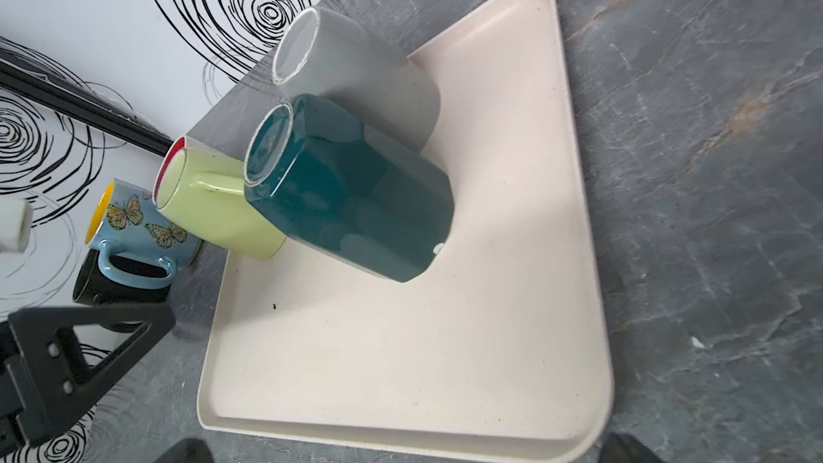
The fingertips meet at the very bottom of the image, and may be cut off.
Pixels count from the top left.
fingertips to the dark teal mug at (351, 193) along approach axis - 14 cm
lateral correction for the grey cup - left
offset from gripper axis to the dark teal mug at (351, 193) - 3 cm left; 0 cm up
range to the beige rounded plastic tray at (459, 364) from gripper tips - 13 cm
